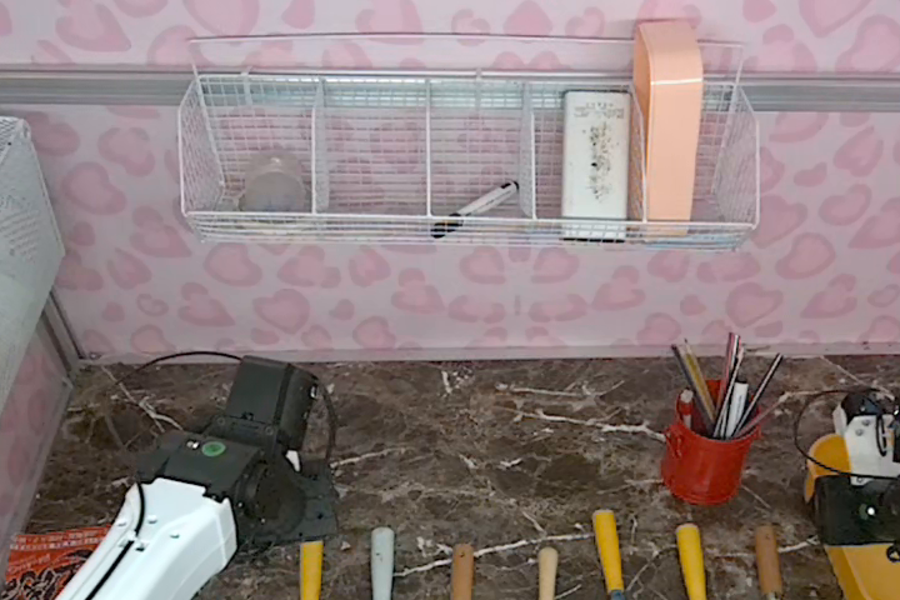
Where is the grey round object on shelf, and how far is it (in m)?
(271, 190), 0.979 m
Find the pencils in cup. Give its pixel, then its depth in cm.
(741, 409), 103.5 cm
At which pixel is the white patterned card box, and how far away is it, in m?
(595, 128), 0.930 m
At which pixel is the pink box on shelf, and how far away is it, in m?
(670, 73), 0.829 m
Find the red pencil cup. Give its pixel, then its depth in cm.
(701, 469), 105.0 cm
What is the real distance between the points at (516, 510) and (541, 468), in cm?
7.1
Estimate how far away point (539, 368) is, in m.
1.23
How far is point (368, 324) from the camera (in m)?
1.24
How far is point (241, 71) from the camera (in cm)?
94.5
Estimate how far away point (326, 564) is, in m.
1.03
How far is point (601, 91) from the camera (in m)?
0.95
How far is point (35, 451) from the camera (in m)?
1.20
